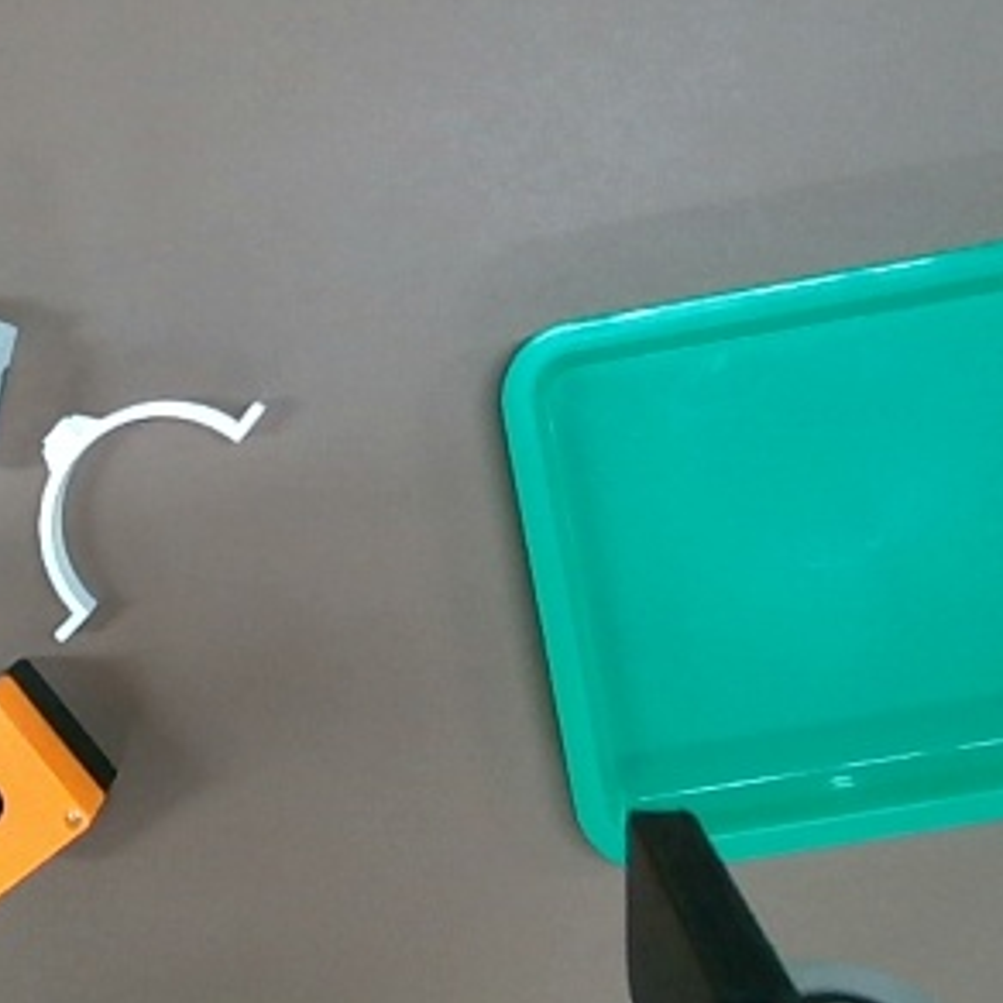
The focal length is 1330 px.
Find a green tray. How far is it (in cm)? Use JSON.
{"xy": [901, 541], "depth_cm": 63.3}
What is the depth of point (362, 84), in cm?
64.0
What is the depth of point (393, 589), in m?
0.65
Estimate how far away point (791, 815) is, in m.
0.62
